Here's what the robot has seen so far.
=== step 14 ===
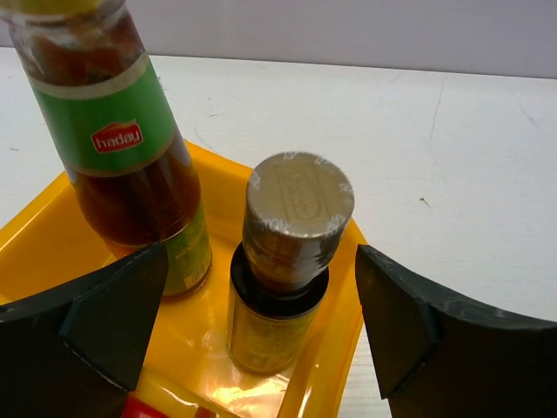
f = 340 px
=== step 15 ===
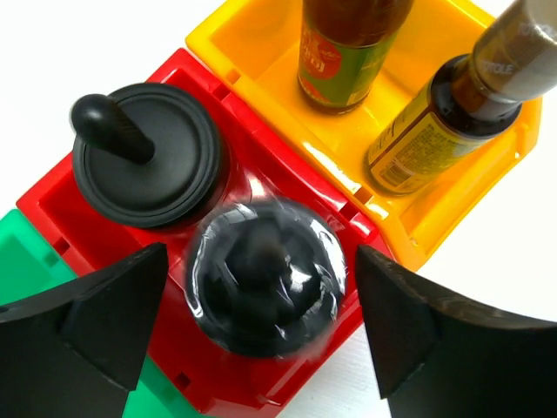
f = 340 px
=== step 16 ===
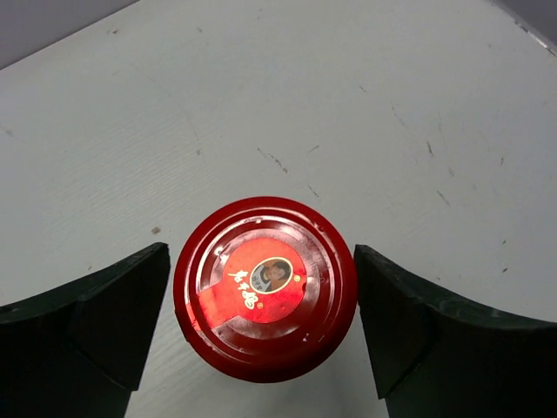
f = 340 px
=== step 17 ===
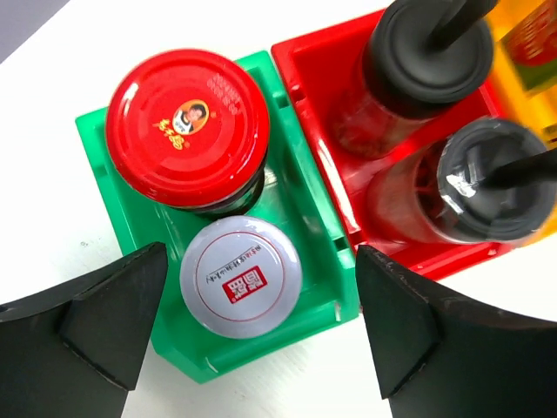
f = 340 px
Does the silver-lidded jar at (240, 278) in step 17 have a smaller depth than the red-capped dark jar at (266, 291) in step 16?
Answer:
no
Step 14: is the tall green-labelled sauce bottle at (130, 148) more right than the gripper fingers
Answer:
no
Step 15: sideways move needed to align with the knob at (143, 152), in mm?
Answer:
42 left
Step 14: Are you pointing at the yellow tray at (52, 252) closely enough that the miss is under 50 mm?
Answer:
no
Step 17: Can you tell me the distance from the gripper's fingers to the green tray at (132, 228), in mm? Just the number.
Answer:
86
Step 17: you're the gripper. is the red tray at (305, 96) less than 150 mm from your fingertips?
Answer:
yes
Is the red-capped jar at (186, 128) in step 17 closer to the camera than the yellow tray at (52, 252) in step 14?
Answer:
yes
